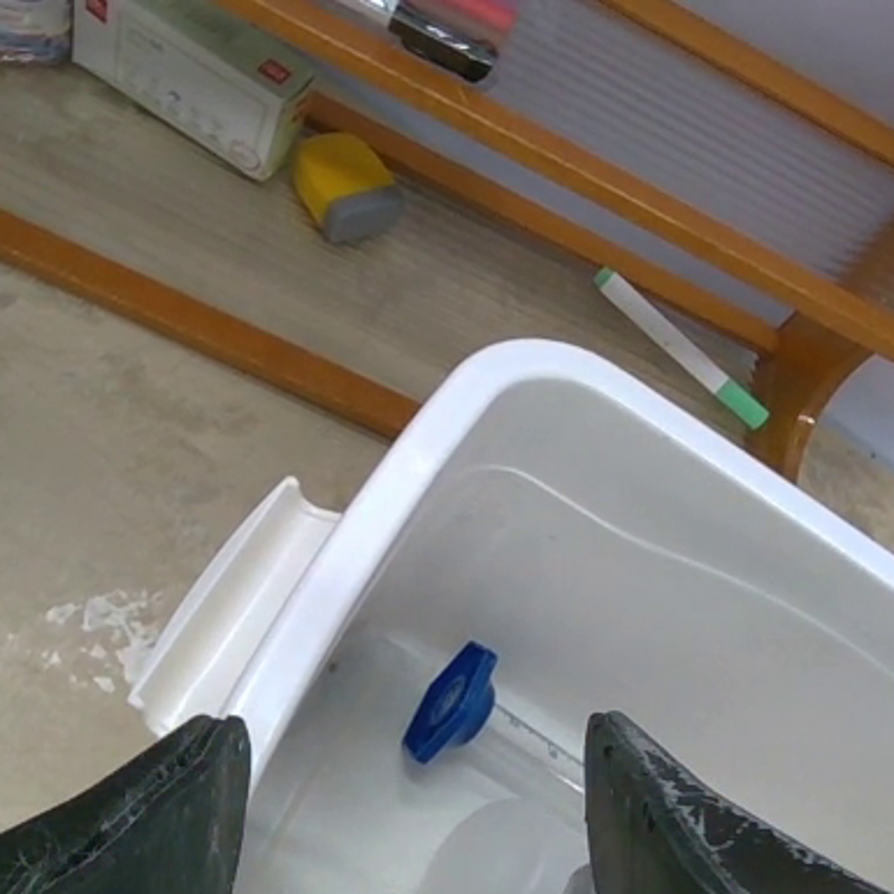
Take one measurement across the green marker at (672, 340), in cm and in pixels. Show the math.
Real size ≈ 12.1 cm
Edge pixels: (600, 273), (762, 423)
Size in pixels = √((762 - 600)² + (423 - 273)²) = 221 px
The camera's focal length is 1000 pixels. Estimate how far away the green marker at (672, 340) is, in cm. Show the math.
Depth = focal length × real size / size in pixels = 1000 × 12.1 / 221 = 54.8 cm
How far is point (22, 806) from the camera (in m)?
0.353
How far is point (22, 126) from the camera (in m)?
0.470
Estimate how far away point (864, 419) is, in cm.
63.3
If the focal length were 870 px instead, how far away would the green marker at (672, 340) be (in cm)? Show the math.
Depth = focal length × real size / size in pixels = 870 × 12.1 / 221 = 47.6 cm
